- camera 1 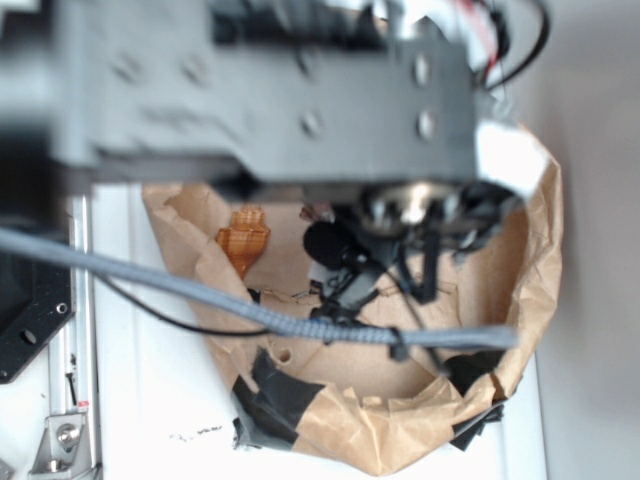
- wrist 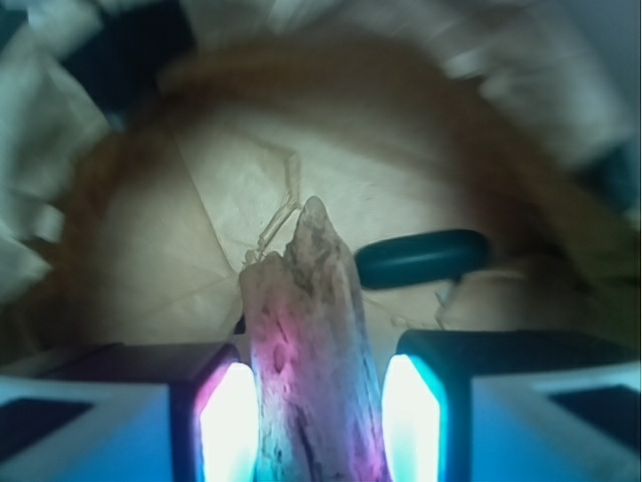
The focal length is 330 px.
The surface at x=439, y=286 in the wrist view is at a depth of 19.4 centimeters.
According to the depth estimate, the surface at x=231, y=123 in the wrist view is 19.8 centimeters from the camera.
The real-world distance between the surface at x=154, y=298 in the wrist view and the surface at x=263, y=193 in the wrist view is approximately 9.2 centimeters.
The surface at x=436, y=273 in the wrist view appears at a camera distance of 19.2 centimeters.
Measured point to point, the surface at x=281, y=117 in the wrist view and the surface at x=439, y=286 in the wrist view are 13.7 centimeters apart.
